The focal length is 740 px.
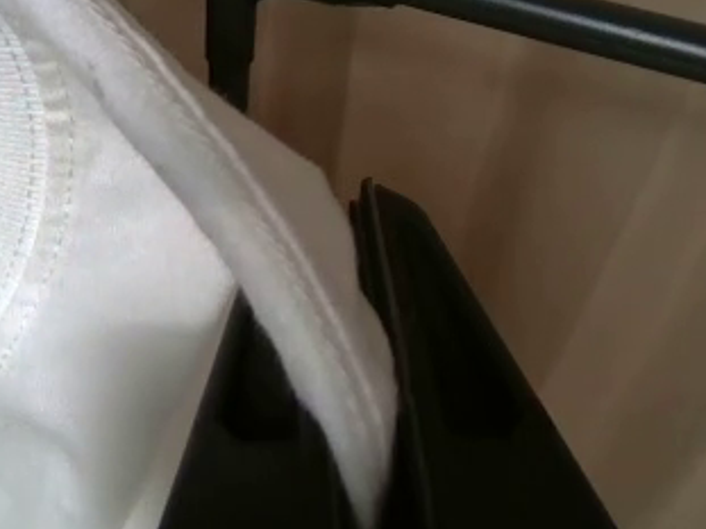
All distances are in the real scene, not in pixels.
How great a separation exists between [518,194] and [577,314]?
0.448 ft

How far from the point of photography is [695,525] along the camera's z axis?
0.81 m

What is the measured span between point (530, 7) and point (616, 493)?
0.68m

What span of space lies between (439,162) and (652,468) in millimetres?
397

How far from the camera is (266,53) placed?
2.099 feet

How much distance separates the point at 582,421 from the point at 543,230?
231 millimetres

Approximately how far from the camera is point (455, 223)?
27.41 inches

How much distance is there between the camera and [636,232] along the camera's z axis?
64.0 centimetres

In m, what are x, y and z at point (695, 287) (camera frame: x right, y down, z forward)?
(0.288, 0.019, 0.651)

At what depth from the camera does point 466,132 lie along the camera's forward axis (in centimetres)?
63.5

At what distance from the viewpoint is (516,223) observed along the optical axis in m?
0.68

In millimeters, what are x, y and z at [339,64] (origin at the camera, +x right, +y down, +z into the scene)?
(-12, -167, 611)

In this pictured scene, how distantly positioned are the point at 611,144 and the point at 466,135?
0.12m

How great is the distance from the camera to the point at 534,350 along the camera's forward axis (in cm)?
75.2

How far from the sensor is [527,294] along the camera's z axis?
0.72 m

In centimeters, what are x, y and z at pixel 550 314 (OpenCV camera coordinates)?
(18.6, 4.7, 72.2)

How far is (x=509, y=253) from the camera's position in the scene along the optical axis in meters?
0.70

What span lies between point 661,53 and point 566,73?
0.31m
